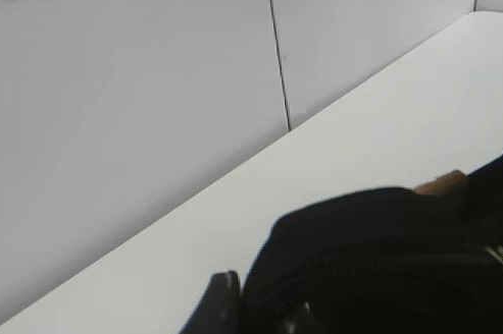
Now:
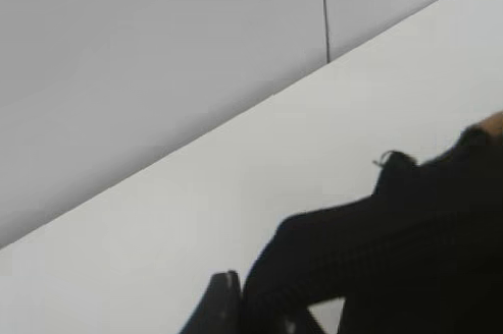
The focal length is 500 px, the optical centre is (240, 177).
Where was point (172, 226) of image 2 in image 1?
[148, 305]
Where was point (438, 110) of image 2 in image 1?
[396, 170]
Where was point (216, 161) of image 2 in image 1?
[189, 235]
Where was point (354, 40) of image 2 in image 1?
[312, 108]
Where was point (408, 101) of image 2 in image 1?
[367, 163]
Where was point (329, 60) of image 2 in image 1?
[290, 129]
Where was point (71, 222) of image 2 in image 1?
[45, 310]
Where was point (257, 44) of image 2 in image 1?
[220, 119]
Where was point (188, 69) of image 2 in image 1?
[155, 148]
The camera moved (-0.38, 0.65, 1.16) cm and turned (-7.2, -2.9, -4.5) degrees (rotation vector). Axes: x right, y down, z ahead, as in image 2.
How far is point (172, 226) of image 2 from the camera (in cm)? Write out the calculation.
Match in image 1: (148, 305)
Lens distortion: small
Without the rotation = (148, 305) rotated by (7.2, 2.9, 4.5) degrees = (169, 233)
Shift in y = 233 - 226 = 7 px, too small to triangulate
Estimated depth: about 40.6 cm
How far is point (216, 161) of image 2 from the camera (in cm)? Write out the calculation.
Match in image 1: (189, 235)
Lens distortion: small
Without the rotation = (189, 235) rotated by (7.2, 2.9, 4.5) degrees = (213, 169)
Shift in y = 169 - 161 = 8 px, too small to triangulate
Estimated depth: about 45.8 cm
